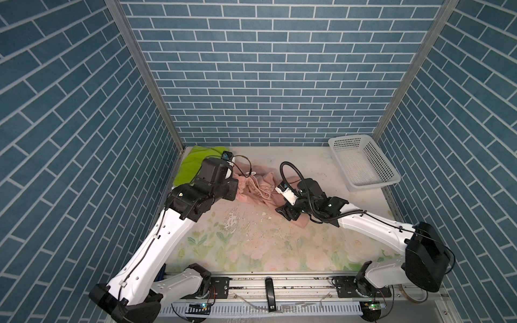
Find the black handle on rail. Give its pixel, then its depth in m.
(269, 285), 0.718 m
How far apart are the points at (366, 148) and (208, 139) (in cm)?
96.7
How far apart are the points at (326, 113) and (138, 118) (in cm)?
92.6
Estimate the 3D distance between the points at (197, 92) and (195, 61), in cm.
15.3
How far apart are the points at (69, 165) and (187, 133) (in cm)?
68.8
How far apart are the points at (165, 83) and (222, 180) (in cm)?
73.0
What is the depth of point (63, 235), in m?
0.55
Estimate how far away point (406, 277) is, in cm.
47.4
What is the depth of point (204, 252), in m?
0.84
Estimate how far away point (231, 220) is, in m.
0.94
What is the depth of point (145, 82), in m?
0.93
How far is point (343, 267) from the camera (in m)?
0.80
